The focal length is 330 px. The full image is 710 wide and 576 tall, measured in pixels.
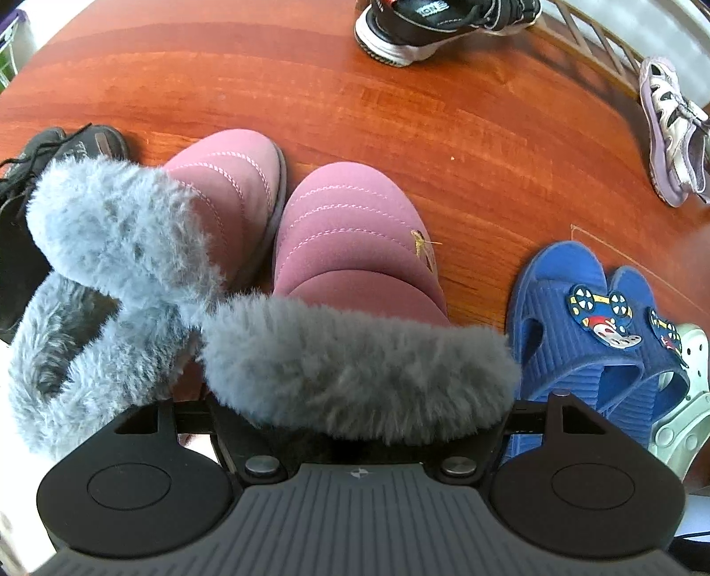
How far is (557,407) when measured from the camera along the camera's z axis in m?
0.081

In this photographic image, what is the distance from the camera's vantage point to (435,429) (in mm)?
73

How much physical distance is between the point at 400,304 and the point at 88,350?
10.0cm

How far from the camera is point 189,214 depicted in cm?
7.8

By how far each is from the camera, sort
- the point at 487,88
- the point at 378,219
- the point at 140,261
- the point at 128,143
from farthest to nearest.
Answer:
1. the point at 487,88
2. the point at 128,143
3. the point at 378,219
4. the point at 140,261

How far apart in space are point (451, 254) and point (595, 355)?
106mm

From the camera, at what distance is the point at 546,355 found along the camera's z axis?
151mm

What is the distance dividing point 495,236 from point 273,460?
19.6cm

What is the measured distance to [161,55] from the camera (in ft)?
0.709

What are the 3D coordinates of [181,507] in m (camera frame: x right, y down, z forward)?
(-0.032, 0.039, 0.044)

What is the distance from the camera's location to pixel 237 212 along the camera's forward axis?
0.132 meters

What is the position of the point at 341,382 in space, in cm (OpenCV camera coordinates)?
(-0.5, 2.0, 7.3)

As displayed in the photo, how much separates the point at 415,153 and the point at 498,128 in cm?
8.9

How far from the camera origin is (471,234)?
207 millimetres

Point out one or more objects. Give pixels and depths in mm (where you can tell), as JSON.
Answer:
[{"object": "pink slipper", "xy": [355, 248], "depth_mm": 113}, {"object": "black lace-up shoe", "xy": [27, 177]}]

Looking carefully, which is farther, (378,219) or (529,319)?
(529,319)

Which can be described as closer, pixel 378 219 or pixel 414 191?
pixel 378 219

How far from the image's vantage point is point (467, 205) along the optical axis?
8.34 inches
